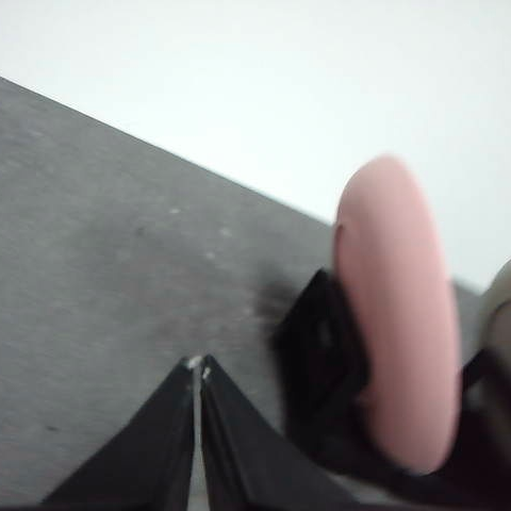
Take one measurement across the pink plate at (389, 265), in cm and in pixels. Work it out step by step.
True size ~ 17.8 cm
Edges: (371, 162), (430, 470)
Size in the image = sqrt((430 - 371)**2 + (470 - 162)**2) = 314 px
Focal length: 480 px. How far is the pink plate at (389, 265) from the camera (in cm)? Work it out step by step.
Depth = focal length * true size / size in the image = 480 * 17.8 / 314 = 27.2 cm
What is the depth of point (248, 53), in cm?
65.4
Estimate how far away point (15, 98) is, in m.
0.642
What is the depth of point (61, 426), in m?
0.256
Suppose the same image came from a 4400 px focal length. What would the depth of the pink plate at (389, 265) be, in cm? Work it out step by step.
Depth = focal length * true size / size in the image = 4400 * 17.8 / 314 = 249.4 cm
